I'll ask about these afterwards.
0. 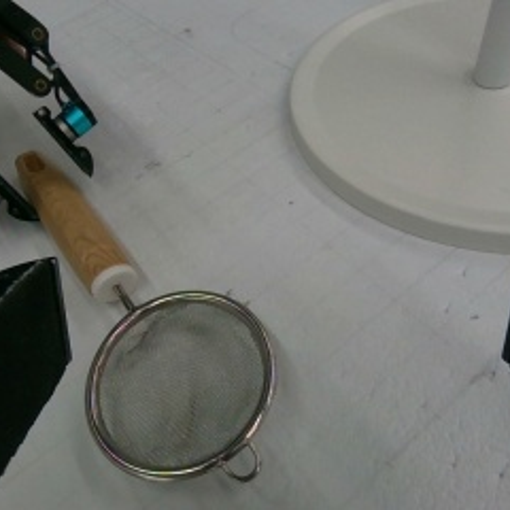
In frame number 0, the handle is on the left.
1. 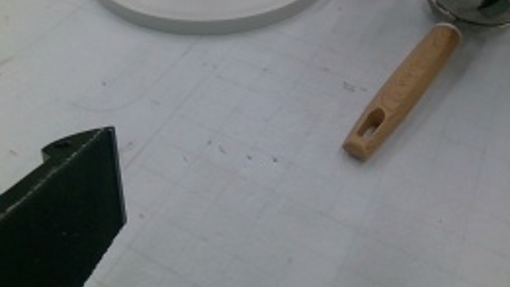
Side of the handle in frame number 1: right.
